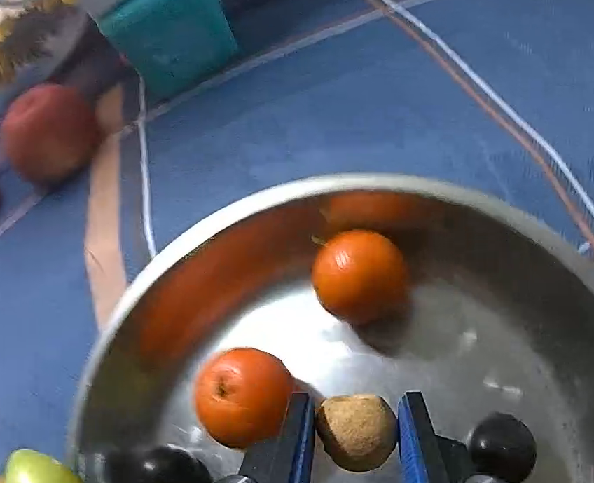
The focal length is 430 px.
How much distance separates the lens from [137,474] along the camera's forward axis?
6.50 inches

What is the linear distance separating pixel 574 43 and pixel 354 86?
0.15 m

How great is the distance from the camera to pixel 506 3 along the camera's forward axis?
0.844 feet

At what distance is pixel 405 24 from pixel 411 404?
25.8cm

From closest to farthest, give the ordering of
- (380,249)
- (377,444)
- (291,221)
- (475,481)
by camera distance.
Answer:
(475,481) < (377,444) < (380,249) < (291,221)

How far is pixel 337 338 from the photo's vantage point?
0.579 feet

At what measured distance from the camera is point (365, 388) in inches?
6.42

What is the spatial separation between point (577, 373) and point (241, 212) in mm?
149

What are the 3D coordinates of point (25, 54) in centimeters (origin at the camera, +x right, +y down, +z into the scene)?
(-24.4, -17.2, 30.1)

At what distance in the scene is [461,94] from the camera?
22.1cm

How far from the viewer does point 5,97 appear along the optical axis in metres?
0.32

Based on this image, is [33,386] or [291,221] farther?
[33,386]

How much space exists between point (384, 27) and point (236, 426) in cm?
26.5

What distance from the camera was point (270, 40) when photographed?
0.30m

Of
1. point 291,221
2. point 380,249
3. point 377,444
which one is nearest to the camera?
point 377,444

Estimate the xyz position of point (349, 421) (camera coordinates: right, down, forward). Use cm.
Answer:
(1.4, 4.9, 10.9)

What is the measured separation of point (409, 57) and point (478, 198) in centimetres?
14.0

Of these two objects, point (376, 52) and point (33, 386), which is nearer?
point (33, 386)

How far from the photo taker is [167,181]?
0.820 ft

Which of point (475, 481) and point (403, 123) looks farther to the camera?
point (403, 123)

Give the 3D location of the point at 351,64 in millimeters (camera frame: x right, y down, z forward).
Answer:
(32, -114, 259)

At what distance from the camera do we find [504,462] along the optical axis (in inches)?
4.51

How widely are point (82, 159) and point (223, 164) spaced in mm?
132
